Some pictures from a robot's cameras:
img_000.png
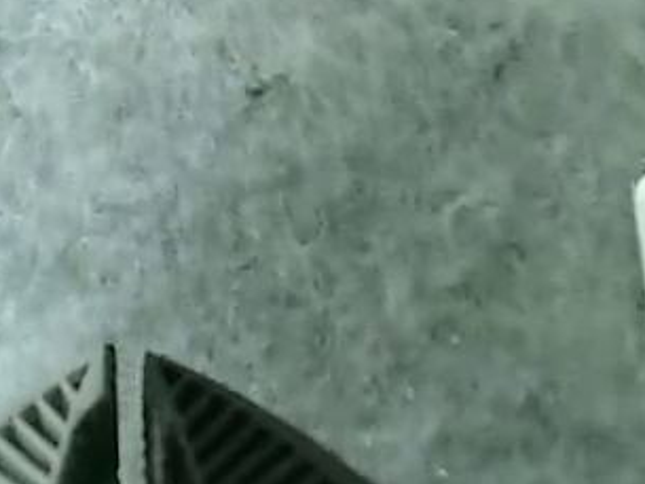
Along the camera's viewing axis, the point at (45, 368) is 149 mm out.
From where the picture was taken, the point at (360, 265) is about 151 mm away.
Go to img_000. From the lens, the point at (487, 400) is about 153 mm away.
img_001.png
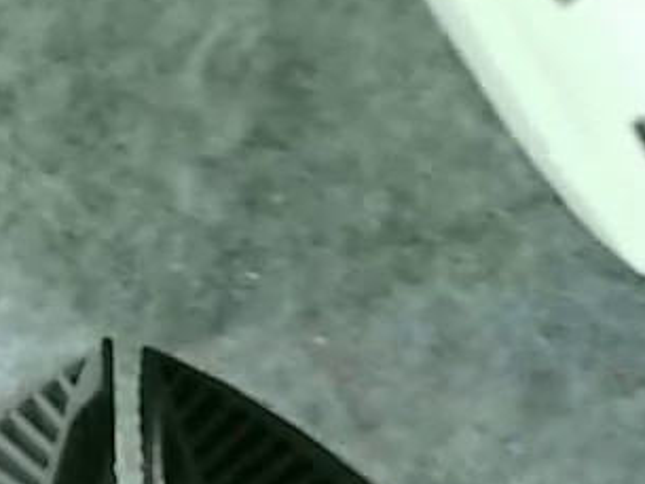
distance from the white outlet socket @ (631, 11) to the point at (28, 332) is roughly 83 mm
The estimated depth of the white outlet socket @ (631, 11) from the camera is 96 mm.
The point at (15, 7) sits 112 mm from the camera.
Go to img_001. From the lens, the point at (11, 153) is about 118 mm away.
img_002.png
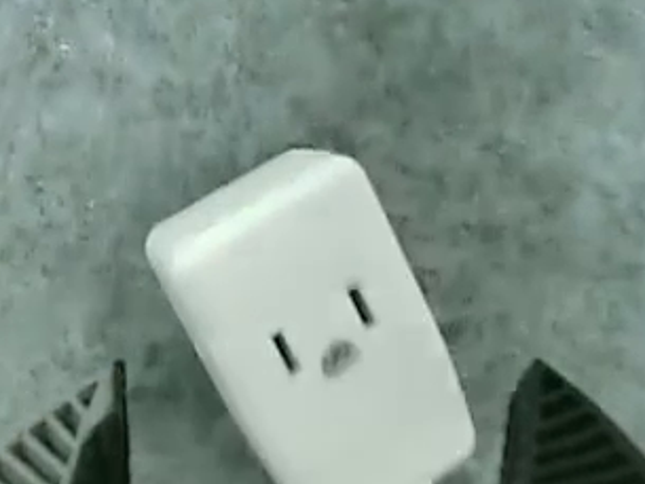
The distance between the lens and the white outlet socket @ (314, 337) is 129 mm.
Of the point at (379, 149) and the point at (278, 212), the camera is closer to the point at (278, 212).
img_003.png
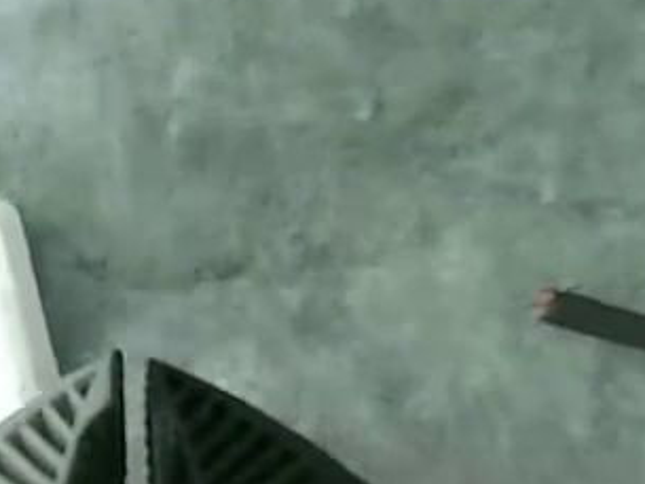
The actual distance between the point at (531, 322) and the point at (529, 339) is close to 3 mm.
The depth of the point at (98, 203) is 131 mm.
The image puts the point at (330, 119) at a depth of 133 mm.
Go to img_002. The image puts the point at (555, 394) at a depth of 120 mm.
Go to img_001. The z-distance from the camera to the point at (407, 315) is 129 mm.
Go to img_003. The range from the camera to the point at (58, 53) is 124 mm.
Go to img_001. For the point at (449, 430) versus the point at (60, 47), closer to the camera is the point at (60, 47).
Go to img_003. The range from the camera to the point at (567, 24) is 135 mm.
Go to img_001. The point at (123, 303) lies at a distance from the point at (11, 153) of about 25 mm.
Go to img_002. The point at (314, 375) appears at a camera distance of 130 mm.
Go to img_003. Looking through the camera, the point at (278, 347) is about 141 mm away.
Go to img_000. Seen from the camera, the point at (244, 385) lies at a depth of 151 mm.
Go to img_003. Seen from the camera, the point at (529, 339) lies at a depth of 147 mm.
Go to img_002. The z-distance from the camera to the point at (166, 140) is 144 mm.
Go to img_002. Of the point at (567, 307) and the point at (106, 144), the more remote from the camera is the point at (567, 307).
